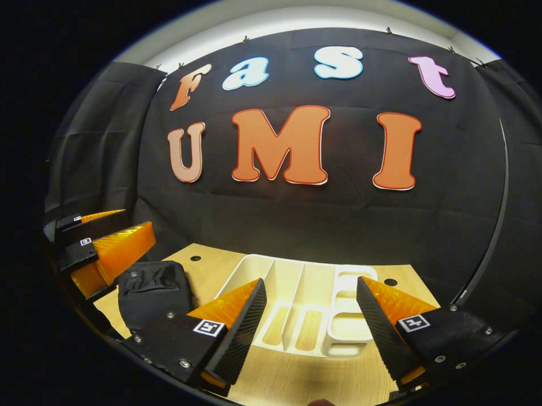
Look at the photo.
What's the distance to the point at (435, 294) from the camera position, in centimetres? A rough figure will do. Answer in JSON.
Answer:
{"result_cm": 48}
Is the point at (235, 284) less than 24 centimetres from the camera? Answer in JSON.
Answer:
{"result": false}
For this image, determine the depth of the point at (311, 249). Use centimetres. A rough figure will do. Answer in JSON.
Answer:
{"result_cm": 65}
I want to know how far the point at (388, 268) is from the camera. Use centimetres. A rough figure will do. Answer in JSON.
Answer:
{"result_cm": 55}
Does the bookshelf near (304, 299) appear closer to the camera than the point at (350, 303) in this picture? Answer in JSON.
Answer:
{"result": false}
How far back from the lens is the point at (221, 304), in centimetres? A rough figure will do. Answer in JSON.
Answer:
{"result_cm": 10}
